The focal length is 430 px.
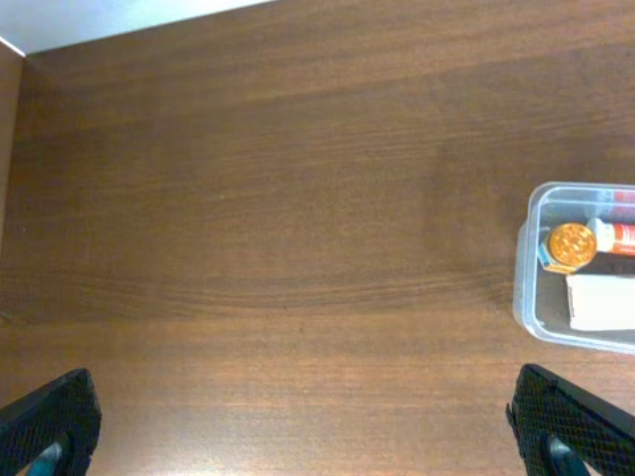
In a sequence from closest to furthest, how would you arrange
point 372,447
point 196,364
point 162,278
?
point 372,447 → point 196,364 → point 162,278

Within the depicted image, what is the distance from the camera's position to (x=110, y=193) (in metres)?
0.587

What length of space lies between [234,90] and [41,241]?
13.63 inches

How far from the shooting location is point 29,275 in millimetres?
591

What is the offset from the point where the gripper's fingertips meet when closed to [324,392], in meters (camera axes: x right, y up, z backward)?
(0.010, -0.134, -0.373)

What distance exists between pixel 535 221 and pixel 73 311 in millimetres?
558

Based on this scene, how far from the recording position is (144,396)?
0.515m

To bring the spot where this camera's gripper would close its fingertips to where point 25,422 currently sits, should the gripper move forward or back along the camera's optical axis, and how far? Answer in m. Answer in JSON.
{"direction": "back", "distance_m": 0.024}

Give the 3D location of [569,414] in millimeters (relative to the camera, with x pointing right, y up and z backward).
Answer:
(45, -31, -76)

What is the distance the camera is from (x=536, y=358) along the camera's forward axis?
42.9 centimetres

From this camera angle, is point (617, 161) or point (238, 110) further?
point (238, 110)

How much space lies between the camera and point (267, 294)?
1.660 ft

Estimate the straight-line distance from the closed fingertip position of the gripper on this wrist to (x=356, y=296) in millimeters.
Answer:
391

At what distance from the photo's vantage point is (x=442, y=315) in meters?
0.457

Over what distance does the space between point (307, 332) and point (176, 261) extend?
193 mm

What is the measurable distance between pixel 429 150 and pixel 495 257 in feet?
0.464

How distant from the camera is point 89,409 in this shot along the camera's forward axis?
0.091m

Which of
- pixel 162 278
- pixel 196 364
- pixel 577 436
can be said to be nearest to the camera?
pixel 577 436

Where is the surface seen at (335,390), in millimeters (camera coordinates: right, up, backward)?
(19, -166, -466)

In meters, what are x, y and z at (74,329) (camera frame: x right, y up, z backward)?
(-0.320, -0.121, -0.556)

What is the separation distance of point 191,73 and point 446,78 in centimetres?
34.4

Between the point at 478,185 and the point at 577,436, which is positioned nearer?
the point at 577,436

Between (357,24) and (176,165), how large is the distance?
0.985 ft

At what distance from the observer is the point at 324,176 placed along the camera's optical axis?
0.520 metres

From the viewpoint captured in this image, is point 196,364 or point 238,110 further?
point 238,110

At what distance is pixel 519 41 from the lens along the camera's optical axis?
19.68 inches

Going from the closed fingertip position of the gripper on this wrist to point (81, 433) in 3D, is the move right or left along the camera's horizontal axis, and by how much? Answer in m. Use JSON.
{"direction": "left", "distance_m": 0.046}
